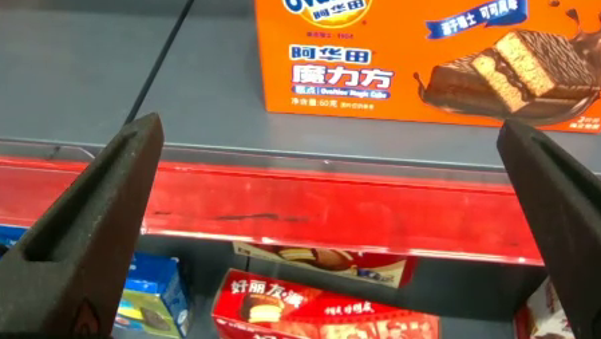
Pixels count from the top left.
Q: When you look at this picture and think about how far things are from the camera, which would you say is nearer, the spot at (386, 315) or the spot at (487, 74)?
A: Of the spot at (386, 315) and the spot at (487, 74), the camera is closer to the spot at (487, 74).
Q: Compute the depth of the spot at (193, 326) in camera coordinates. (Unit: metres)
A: In this image, the depth of the spot at (193, 326) is roughly 0.581m.
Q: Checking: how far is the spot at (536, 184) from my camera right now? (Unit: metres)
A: By my estimate, the spot at (536, 184) is 0.102m from the camera.
